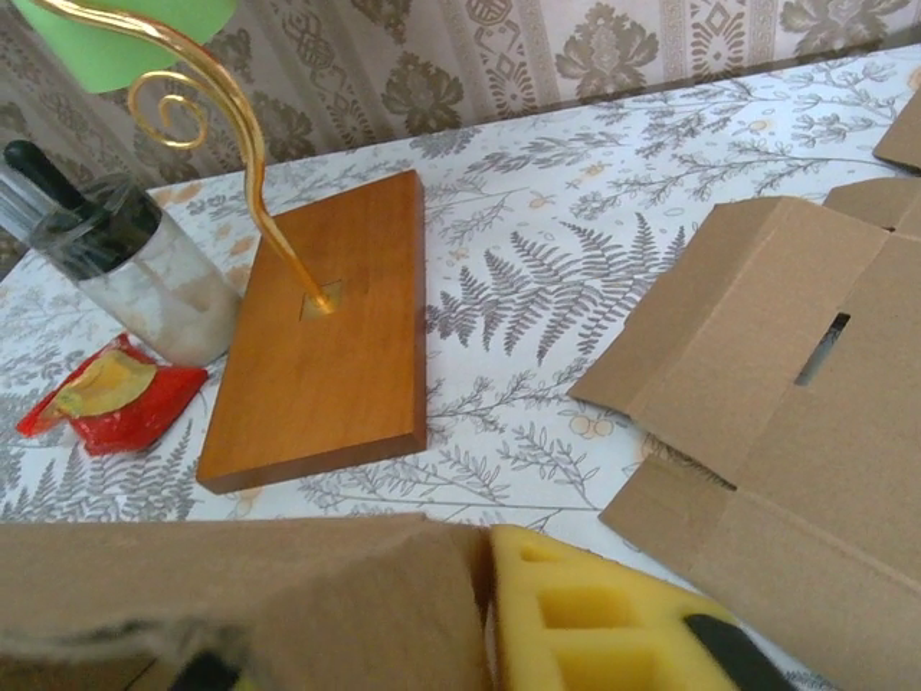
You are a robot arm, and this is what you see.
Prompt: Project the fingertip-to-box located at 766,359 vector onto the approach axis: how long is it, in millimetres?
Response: Still 130 mm.

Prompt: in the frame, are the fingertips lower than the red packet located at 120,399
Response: Yes.

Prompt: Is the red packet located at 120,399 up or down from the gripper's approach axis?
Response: Move the gripper down.

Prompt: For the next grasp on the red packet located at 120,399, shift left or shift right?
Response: Left.

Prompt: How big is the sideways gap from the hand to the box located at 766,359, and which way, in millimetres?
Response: 121 mm to the right.

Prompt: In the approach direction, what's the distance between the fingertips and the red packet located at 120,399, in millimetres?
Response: Roughly 209 mm.

